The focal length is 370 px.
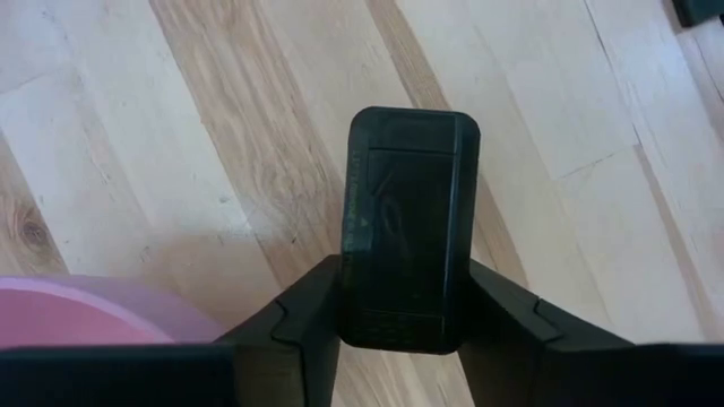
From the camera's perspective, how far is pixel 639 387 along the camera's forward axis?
0.040 meters

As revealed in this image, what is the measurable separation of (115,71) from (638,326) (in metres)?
0.269

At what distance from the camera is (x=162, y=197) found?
16.9 cm

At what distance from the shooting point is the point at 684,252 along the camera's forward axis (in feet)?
0.545

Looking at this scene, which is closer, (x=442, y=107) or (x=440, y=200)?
(x=440, y=200)

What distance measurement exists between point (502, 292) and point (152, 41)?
18.3 centimetres

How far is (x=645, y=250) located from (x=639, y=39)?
0.096 meters

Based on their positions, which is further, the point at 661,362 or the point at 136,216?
the point at 136,216

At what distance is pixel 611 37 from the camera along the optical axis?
0.165 metres

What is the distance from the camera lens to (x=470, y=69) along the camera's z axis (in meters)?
0.166

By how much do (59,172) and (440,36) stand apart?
0.617 ft

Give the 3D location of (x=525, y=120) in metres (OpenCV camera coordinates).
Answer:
(0.073, -0.040, 0.166)

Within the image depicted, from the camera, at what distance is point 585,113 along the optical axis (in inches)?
6.52

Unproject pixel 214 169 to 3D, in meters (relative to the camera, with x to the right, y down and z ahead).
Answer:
(-0.069, -0.018, 0.169)

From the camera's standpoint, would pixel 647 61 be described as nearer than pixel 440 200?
No

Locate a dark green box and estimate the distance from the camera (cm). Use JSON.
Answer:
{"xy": [410, 215], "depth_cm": 8.5}

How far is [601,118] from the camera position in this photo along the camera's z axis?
0.166 metres

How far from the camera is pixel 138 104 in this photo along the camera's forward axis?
16.9cm
